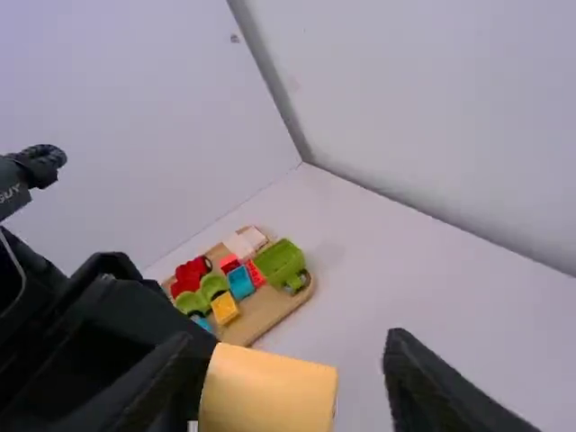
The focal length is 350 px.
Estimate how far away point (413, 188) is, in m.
0.557
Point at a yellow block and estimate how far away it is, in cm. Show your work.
Pixel: (268, 396)
Edge pixels: (204, 386), (336, 402)
Size in pixels = sqrt((336 - 204)^2 + (402 - 386)^2) = 133 px
Physical size: about 3.2 cm
Depth = focal length * physical size / size in pixels = 350 * 3.2 / 133 = 8.4 cm
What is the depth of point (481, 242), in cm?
43.9
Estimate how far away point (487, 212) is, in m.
0.444
